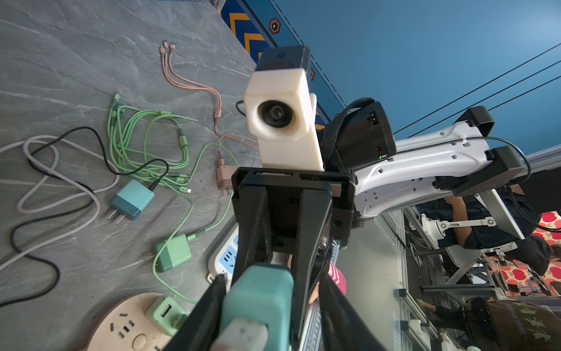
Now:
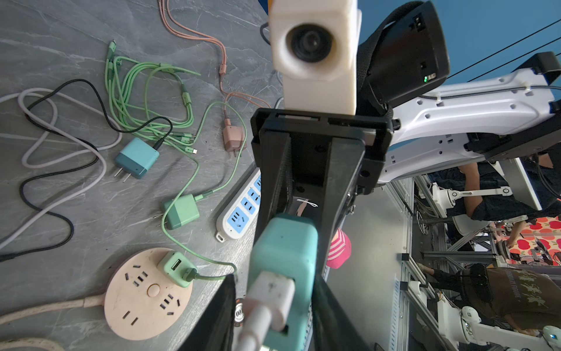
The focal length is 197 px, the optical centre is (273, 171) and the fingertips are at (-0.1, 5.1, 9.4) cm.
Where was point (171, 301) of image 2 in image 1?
out of view
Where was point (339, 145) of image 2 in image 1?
[309, 196]
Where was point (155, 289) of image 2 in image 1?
[141, 340]
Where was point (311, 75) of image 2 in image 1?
[279, 137]
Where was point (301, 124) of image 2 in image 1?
[276, 179]
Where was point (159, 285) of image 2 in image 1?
[146, 336]
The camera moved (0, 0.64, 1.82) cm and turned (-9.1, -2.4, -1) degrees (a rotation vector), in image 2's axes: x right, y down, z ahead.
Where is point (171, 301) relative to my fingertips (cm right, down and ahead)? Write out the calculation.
Same point in image 1: out of view, so can't triangulate
Estimated depth ≈ 26.9 cm
Right of the camera ≈ -13.9 cm
Down from the camera ≈ 16.5 cm
From the fingertips = (right, down, depth) − fingertips = (-13.9, 16.5, 26.9) − (-0.1, 5.1, 9.4) = (-13.8, 11.4, 17.5) cm
Between the fingers? no
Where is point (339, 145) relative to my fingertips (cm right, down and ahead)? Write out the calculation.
Same point in image 1: (309, 196)
Lens distortion: small, but non-square pixels can throw off triangulation
Estimated depth ≈ 12.2 cm
Right of the camera = (x − centre x) × depth ÷ focal length = (339 − 273) × 12.2 ÷ 197 = 4.1 cm
Down from the camera = (y − centre y) × depth ÷ focal length = (145 − 171) × 12.2 ÷ 197 = -1.6 cm
From the fingertips = (right, down, depth) − fingertips = (4.1, -1.6, 12.2) − (-0.1, 5.1, 9.4) = (4.2, -6.7, 2.8) cm
Between the fingers? no
